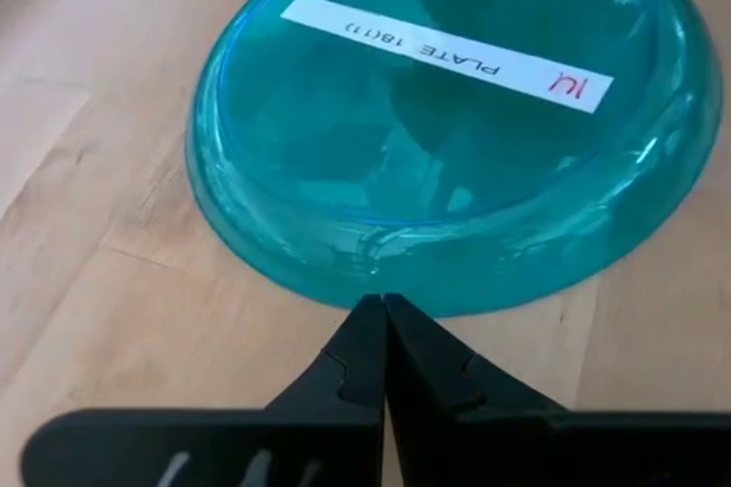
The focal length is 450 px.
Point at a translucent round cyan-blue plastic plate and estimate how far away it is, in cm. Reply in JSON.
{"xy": [408, 178], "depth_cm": 11.8}
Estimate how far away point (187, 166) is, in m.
0.148
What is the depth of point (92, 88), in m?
0.179
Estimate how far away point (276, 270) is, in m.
0.121
